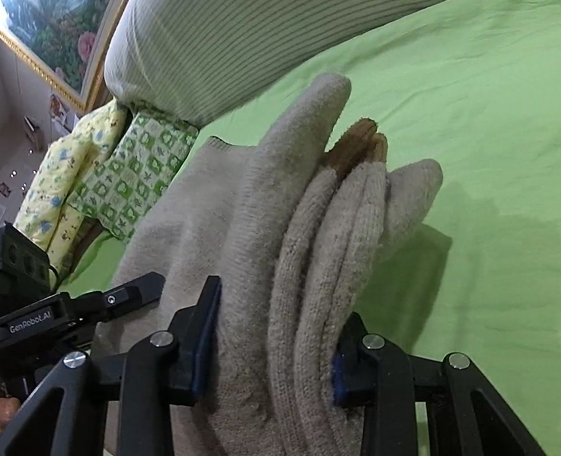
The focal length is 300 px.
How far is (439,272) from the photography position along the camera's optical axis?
164 millimetres

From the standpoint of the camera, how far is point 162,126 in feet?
2.128

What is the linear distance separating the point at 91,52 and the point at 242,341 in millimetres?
1208

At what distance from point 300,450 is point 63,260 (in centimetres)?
76.6

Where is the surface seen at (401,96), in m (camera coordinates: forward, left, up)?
(0.259, -0.123, 0.129)

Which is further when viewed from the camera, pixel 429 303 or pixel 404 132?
pixel 404 132

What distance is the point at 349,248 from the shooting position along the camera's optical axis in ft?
0.320

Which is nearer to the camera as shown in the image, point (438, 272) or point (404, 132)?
point (438, 272)

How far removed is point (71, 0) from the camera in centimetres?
59.1

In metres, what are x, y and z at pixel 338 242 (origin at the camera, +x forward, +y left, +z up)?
(0.098, -0.020, -0.005)

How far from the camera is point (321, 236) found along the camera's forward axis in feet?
0.332

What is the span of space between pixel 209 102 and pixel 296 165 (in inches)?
20.26

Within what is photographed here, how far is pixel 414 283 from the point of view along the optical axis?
173 millimetres

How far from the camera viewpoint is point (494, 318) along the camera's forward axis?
12.4 centimetres

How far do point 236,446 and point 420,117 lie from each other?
270 millimetres

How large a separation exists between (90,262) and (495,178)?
807 millimetres

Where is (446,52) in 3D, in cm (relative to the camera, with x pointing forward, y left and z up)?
(23.1, -17.5, 17.7)

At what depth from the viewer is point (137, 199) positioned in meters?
0.649

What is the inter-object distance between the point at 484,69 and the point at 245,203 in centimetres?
25.3

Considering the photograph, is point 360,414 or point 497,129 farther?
point 497,129

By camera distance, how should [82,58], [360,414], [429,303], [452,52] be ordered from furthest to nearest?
1. [82,58]
2. [452,52]
3. [429,303]
4. [360,414]

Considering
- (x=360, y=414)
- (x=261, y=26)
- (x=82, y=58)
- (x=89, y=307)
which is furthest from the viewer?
(x=82, y=58)

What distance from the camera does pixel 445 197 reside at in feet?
0.603
